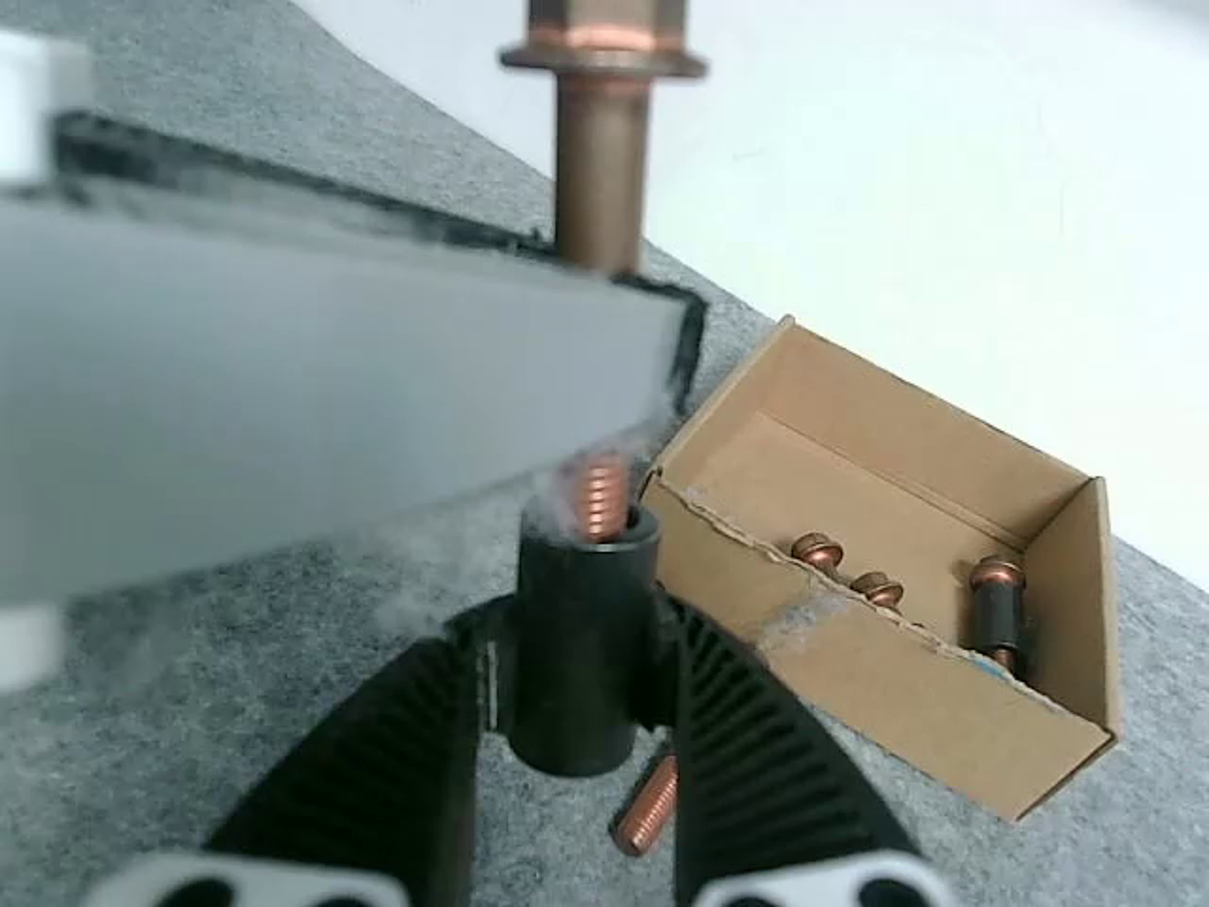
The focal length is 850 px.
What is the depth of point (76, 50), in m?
0.47
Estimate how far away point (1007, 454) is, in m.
0.36
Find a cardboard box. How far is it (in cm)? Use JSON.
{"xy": [813, 439], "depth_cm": 39.7}
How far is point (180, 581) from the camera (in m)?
0.24
